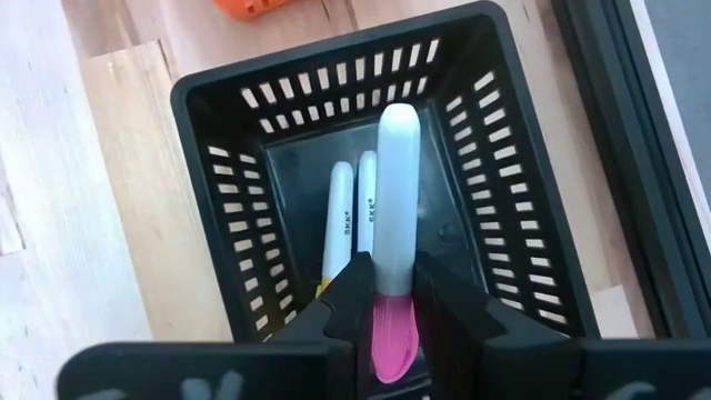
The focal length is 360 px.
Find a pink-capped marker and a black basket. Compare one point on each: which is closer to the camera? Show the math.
Pink-capped marker: at (396, 338), depth ≈ 10.4 cm
Black basket: at (278, 112), depth ≈ 14.3 cm
Comparison: 10.4 < 14.3
Closer: pink-capped marker
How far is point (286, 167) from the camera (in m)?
0.165
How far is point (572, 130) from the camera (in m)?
0.173
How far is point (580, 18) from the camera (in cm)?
16.2
